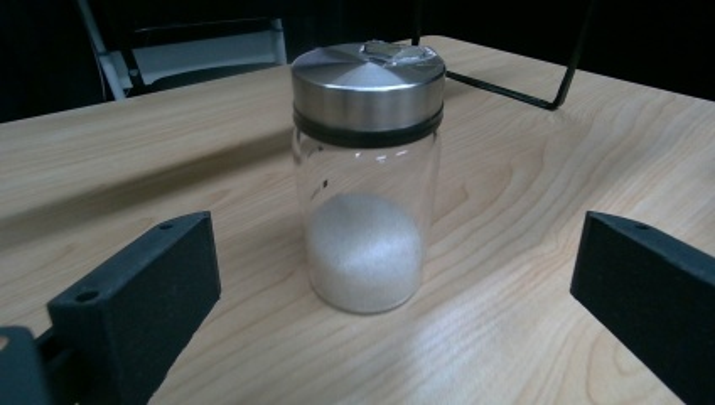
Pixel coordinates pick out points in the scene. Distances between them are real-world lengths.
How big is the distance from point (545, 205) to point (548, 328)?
121 mm

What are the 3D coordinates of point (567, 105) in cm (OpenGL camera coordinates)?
(25.7, 12.0, -44.7)

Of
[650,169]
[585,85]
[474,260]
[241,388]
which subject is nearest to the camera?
[241,388]

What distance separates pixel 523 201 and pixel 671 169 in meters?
0.159

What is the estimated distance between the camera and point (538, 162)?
335mm

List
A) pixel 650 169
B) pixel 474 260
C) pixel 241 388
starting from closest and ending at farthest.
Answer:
pixel 241 388 < pixel 474 260 < pixel 650 169

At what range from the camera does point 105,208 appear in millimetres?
280

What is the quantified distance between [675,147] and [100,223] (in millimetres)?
515

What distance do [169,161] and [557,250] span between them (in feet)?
1.080

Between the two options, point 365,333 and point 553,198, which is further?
point 553,198

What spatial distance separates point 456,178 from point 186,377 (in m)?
0.241

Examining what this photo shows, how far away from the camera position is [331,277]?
190 millimetres

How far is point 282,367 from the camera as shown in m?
0.176

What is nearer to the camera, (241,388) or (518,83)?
(241,388)

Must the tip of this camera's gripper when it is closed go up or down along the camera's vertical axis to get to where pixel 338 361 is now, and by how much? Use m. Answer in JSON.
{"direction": "down", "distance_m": 0.070}

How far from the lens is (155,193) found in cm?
29.6

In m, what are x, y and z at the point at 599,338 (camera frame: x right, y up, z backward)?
(0.123, -0.069, -0.185)

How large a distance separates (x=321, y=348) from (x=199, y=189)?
0.182 m

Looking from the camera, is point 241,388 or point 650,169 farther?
point 650,169

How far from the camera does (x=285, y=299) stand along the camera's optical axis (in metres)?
0.210

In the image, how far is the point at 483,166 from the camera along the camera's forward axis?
329 mm

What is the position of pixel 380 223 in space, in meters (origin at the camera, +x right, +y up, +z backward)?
(0.010, -0.009, -0.167)

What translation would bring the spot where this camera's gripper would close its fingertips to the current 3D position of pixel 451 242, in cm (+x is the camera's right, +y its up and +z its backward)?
(5.4, -1.9, -13.5)

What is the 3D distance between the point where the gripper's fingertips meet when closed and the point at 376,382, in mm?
93

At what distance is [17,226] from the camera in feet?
0.857

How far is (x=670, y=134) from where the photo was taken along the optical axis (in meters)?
0.385

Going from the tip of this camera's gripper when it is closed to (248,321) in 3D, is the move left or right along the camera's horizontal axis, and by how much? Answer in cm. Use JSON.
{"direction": "left", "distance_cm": 6.9}
